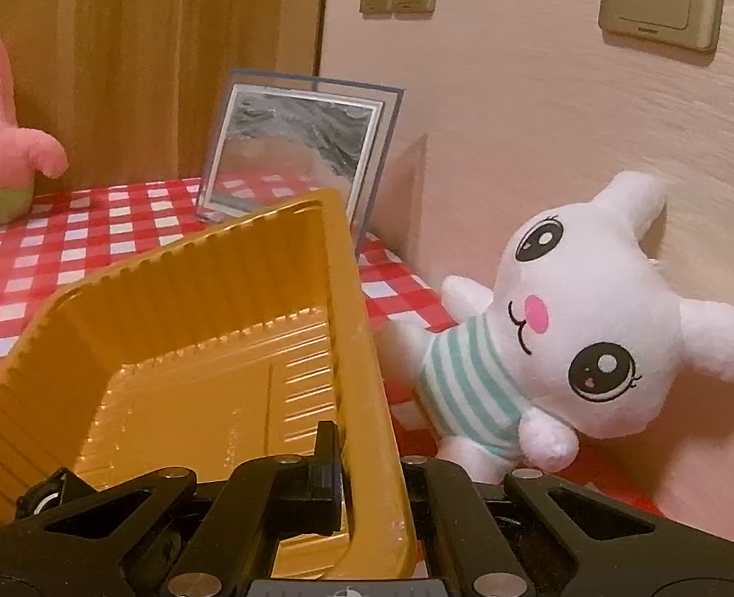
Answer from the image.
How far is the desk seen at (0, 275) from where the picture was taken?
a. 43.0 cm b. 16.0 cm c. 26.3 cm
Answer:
a
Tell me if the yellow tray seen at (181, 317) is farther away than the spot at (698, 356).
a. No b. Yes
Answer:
b
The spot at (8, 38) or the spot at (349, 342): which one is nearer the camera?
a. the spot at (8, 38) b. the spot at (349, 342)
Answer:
b
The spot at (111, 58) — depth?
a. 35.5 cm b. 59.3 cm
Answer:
b
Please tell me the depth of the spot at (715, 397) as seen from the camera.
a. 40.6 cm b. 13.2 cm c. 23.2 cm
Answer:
c
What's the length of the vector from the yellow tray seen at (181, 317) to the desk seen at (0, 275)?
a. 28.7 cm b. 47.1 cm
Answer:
a
